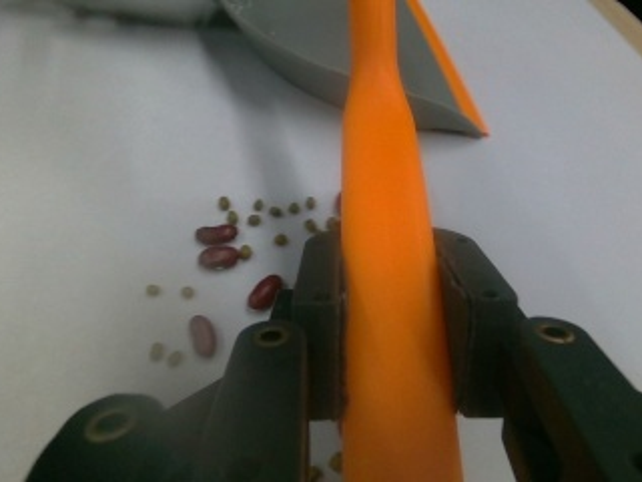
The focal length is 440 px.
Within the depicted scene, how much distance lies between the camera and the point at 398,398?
0.246 feet

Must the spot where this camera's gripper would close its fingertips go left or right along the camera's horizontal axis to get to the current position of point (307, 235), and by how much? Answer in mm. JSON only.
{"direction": "left", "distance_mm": 21}

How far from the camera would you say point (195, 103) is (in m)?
0.221

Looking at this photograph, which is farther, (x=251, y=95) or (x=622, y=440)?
(x=251, y=95)

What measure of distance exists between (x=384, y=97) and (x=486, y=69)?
0.726ft

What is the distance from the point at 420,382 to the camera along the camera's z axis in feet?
0.250

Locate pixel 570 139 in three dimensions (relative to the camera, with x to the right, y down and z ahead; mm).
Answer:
(151, -61, 254)

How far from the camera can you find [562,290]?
185 mm

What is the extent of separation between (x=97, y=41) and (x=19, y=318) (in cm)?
16.3

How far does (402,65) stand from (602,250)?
15.4cm

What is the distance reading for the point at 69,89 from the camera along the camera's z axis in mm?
214

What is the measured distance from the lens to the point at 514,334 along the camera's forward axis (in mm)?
69

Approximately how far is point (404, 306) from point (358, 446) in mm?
26

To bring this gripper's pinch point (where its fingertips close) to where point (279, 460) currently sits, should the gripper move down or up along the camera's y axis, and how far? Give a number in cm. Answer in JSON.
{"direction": "down", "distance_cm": 1.7}

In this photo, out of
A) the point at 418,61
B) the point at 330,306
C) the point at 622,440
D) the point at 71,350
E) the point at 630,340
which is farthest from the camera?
the point at 418,61

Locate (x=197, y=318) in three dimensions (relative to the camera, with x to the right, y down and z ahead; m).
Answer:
(-0.042, 0.026, 0.152)

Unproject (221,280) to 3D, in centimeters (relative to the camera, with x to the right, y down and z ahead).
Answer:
(-3.7, 1.5, 16.5)

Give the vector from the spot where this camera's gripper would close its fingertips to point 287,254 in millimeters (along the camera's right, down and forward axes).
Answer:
(-28, -1, 64)

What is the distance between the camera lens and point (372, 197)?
0.089m

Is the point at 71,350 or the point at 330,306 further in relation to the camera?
the point at 71,350

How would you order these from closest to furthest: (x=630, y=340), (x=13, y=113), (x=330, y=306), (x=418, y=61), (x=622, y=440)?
(x=622, y=440) < (x=330, y=306) < (x=630, y=340) < (x=13, y=113) < (x=418, y=61)

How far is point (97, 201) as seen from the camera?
17.8 cm

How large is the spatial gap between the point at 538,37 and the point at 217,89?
10.14 inches

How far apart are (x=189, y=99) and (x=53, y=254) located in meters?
0.102

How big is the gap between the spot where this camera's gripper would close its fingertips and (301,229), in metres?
0.077

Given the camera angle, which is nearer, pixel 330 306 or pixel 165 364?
pixel 330 306

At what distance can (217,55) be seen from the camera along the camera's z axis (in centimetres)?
24.8
